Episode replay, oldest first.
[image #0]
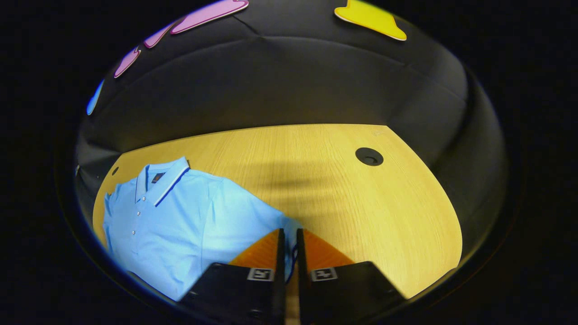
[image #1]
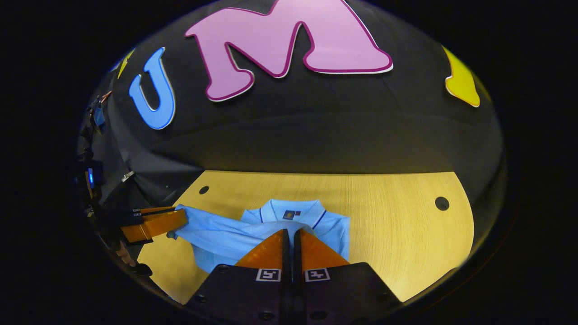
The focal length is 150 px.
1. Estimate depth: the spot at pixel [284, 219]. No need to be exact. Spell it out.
Thirty-four centimetres
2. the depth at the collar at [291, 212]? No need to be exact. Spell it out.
Thirty-six centimetres
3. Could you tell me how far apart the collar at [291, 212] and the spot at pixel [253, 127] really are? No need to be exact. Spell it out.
Twenty-six centimetres
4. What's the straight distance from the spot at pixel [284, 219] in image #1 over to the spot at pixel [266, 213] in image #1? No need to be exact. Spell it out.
Five centimetres
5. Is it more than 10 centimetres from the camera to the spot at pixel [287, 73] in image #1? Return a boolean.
True
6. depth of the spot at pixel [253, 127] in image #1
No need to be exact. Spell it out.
Thirty-one centimetres
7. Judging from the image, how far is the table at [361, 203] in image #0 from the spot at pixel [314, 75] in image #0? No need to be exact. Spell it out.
Twenty-six centimetres
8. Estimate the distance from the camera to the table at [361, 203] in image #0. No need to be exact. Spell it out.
Seventeen centimetres
